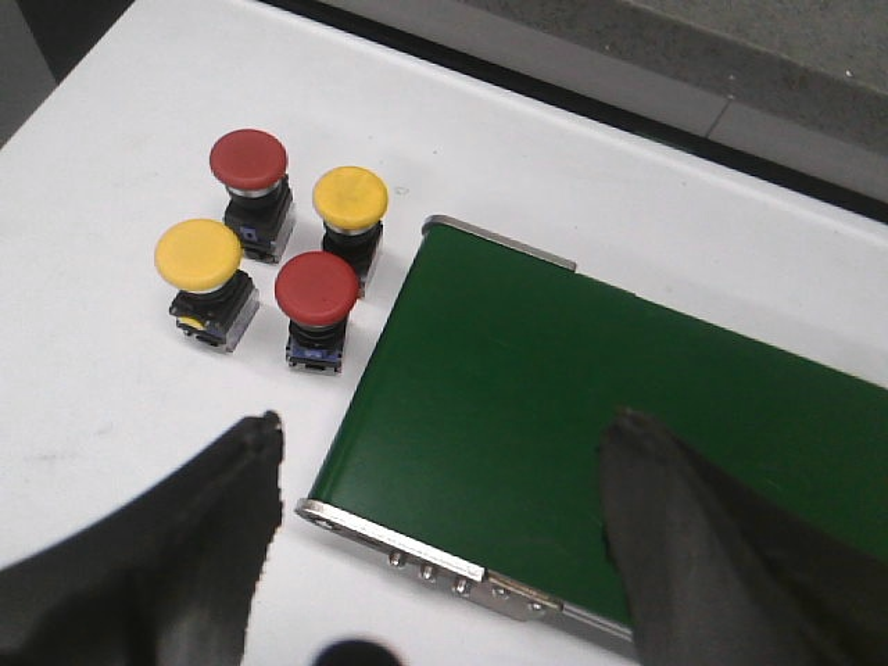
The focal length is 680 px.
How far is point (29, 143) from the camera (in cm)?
41.9
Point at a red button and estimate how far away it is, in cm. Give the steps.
Pixel: (315, 285)
Edges: (275, 288), (357, 288)
Size in pixels = 357 - 275 = 82 px
True size ≈ 3.7 cm
Depth = focal length * true size / size in pixels = 680 * 3.7 / 82 = 30.7 cm
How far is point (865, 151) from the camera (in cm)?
43.3
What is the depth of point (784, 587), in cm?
6.8
